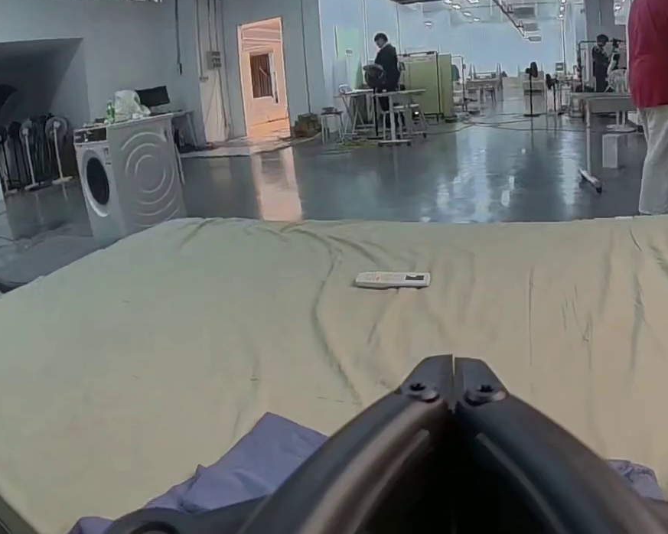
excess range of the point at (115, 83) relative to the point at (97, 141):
3.93 m
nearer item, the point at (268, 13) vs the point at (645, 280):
The point at (645, 280)
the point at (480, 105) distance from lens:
6.39 m
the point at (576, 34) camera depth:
5.44 m
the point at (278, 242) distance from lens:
1.27 m
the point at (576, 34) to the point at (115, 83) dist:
7.81 m
